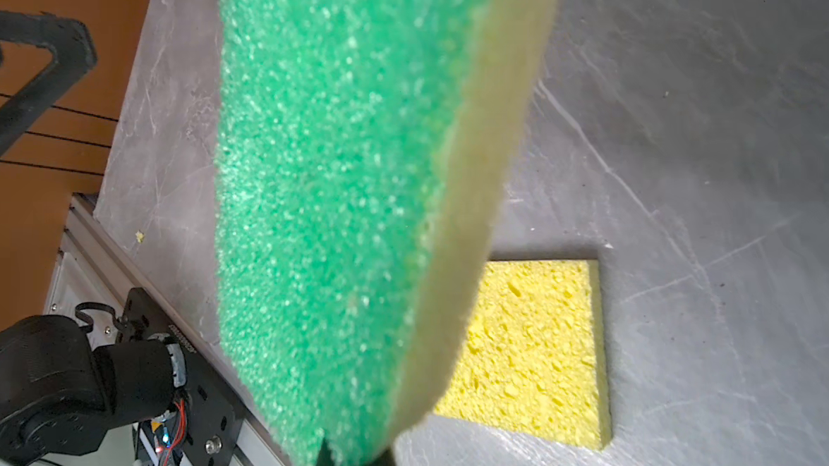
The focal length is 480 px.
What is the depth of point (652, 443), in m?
0.21
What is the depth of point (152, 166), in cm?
51.0
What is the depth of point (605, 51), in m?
0.24
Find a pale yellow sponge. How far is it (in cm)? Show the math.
Location: (529, 379)
Endpoints: (520, 431), (560, 260)
Apparent size = √((560 - 520)² + (431 - 260)²) = 176 px
Physical size ≈ 7.9 cm
Depth = focal length · physical size / apparent size = 480 · 7.9 / 176 = 21.5 cm
